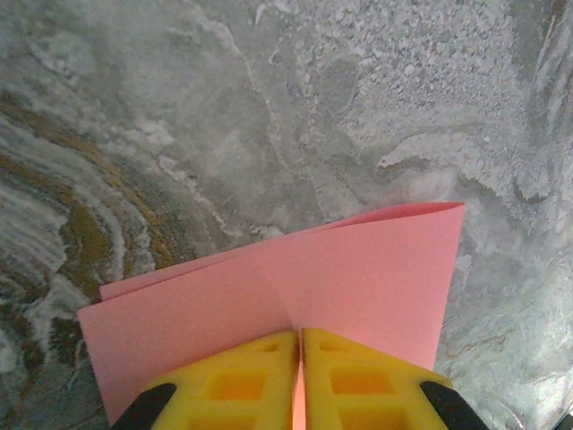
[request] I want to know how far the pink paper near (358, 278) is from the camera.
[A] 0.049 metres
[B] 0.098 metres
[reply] [B] 0.098 metres
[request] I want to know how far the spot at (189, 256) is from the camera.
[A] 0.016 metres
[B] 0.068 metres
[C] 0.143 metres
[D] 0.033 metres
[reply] [B] 0.068 metres
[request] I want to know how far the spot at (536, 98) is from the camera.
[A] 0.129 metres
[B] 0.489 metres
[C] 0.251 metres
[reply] [A] 0.129 metres
